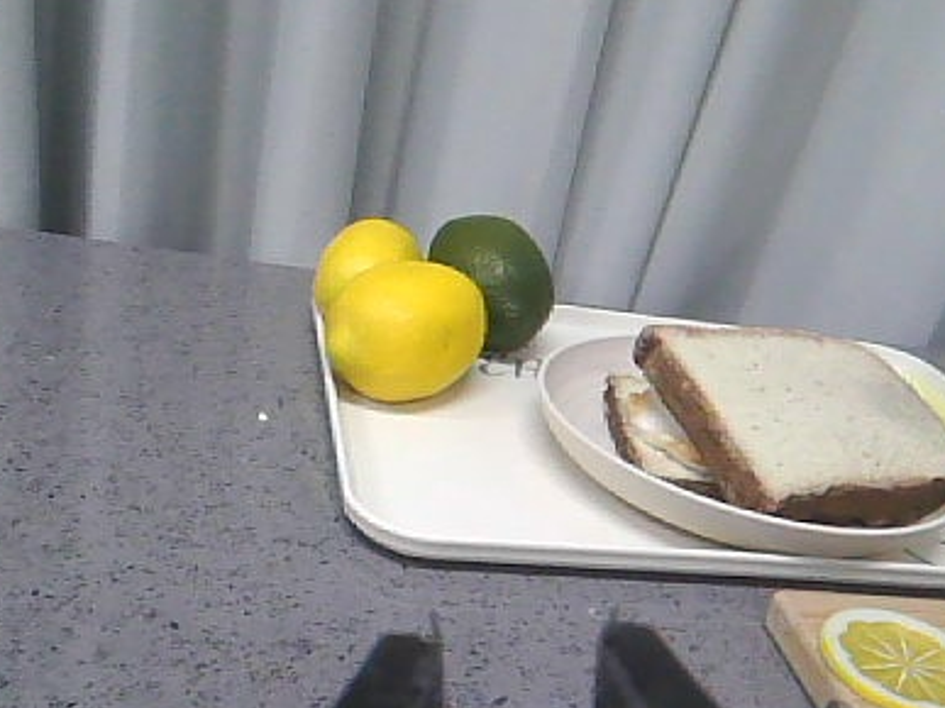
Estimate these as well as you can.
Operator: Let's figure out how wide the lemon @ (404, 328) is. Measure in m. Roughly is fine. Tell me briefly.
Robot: For the lemon @ (404, 328), the width is 0.07 m.
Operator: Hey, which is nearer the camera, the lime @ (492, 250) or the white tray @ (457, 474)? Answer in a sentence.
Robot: The nearer to the camera, of the lime @ (492, 250) and the white tray @ (457, 474), is the white tray.
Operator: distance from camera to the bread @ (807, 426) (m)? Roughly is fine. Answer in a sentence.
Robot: Relative to the camera, the bread @ (807, 426) sits at a depth of 0.51 m.
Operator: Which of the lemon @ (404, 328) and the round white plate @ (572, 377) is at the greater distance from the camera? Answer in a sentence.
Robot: Out of the lemon @ (404, 328) and the round white plate @ (572, 377), the one further from the camera is the round white plate.
